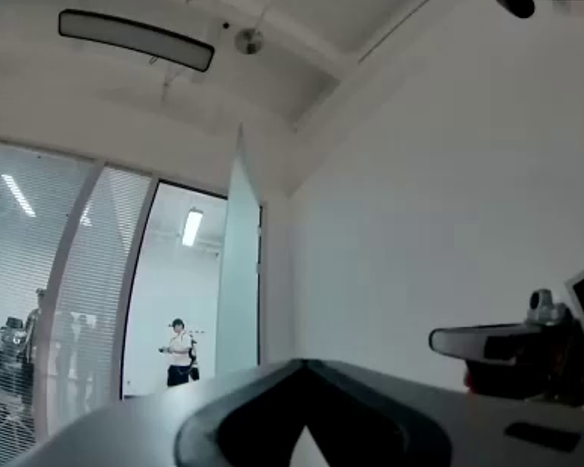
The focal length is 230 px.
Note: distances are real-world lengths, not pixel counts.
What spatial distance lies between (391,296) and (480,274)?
41.3cm

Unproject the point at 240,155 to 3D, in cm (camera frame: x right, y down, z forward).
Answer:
(-28.7, -43.4, 123.5)

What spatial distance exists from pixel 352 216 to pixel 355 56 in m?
1.882

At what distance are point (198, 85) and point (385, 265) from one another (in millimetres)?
2698

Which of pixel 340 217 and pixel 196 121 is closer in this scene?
pixel 340 217

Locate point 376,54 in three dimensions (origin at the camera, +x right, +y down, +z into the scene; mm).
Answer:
(718, -1608, 1674)

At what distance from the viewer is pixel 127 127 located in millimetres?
1629

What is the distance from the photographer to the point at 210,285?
4.848 metres

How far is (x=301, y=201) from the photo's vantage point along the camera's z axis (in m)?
1.982

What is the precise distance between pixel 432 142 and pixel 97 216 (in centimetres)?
202.5

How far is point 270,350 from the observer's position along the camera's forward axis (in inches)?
58.77

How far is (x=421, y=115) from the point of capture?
1037 mm

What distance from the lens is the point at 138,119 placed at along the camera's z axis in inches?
67.33

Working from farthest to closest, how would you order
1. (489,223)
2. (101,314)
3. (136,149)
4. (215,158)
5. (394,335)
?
(215,158) → (136,149) → (101,314) → (394,335) → (489,223)

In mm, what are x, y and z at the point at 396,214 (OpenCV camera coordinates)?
(515, -99, 1063)

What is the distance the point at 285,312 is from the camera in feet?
5.514

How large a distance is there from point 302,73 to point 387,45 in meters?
0.996

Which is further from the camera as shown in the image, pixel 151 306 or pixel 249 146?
pixel 151 306

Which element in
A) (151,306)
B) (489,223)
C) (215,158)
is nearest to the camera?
(489,223)

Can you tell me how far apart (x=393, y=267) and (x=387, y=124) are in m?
0.879

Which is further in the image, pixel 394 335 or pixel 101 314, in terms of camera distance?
pixel 101 314

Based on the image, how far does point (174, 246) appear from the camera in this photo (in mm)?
4736

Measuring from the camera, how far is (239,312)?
1056 mm
